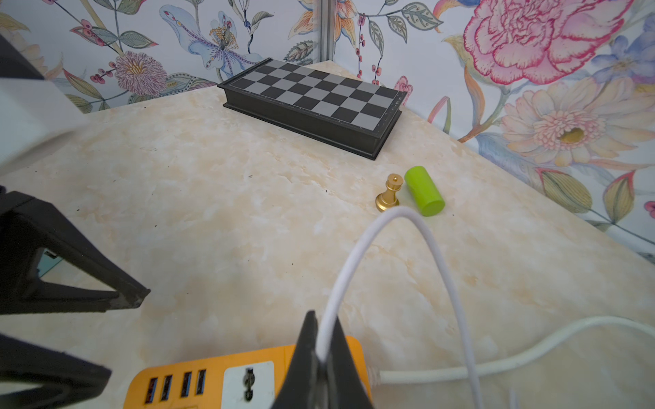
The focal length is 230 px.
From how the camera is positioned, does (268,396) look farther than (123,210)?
No

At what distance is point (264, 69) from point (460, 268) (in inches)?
19.00

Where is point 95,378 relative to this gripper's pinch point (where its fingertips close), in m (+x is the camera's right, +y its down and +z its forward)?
(-0.102, 0.027, 0.008)

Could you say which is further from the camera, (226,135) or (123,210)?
(226,135)

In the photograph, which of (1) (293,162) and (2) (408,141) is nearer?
(1) (293,162)

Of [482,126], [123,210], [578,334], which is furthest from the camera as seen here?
[482,126]

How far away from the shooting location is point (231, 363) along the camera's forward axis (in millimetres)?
159

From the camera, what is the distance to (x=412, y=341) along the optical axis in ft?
0.653

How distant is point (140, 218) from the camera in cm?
27.7

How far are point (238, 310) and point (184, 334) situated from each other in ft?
0.152

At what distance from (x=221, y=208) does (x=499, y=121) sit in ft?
1.409

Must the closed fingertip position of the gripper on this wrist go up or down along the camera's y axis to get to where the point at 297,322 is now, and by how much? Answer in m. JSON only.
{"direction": "down", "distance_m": 0.056}

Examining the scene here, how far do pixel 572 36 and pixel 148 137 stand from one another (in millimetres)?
600

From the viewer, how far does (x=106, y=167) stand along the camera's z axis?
335mm

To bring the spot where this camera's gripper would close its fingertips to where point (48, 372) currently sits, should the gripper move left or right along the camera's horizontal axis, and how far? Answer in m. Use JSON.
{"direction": "left", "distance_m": 0.110}

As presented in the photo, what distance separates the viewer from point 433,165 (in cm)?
35.2

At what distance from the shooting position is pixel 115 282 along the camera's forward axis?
0.142 m

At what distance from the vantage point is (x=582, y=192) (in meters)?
0.304

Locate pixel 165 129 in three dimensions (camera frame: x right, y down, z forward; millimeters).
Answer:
(-269, -108, 399)

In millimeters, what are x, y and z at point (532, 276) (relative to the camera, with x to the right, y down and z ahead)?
(224, 79, 240)

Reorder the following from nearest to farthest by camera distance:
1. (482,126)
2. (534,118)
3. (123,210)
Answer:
(123,210), (534,118), (482,126)

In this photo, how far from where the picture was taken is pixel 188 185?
0.313 m

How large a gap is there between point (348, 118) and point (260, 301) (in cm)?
27.5

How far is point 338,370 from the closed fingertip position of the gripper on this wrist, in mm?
29

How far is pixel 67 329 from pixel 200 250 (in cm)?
11.6

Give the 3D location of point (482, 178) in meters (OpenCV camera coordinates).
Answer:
(0.240, -0.024, 0.336)

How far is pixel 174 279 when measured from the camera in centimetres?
23.0
